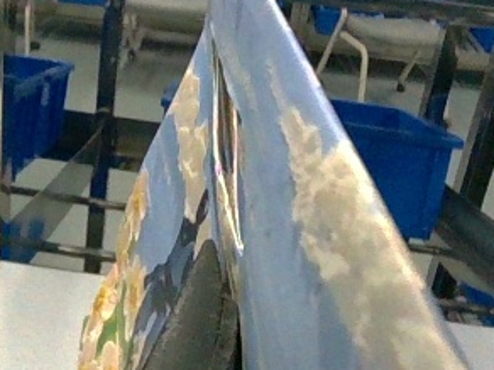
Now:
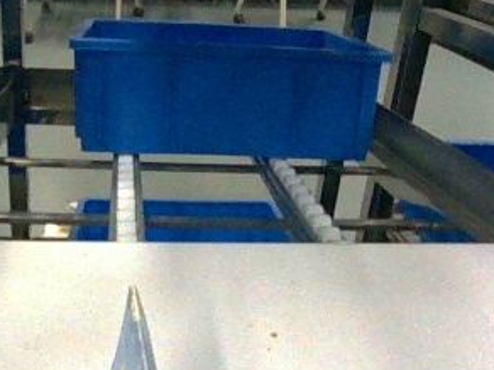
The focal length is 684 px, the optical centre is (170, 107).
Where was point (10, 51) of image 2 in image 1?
[103, 99]
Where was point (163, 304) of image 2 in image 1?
hidden
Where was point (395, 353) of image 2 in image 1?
out of view
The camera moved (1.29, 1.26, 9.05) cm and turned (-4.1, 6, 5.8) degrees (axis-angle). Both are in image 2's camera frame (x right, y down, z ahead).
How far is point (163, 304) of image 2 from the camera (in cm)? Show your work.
Same point in image 1: hidden, so can't triangulate
Estimated depth ~ 52.1 cm
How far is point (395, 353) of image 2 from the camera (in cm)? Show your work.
Same point in image 1: out of view, so can't triangulate
Estimated depth ~ 48.7 cm
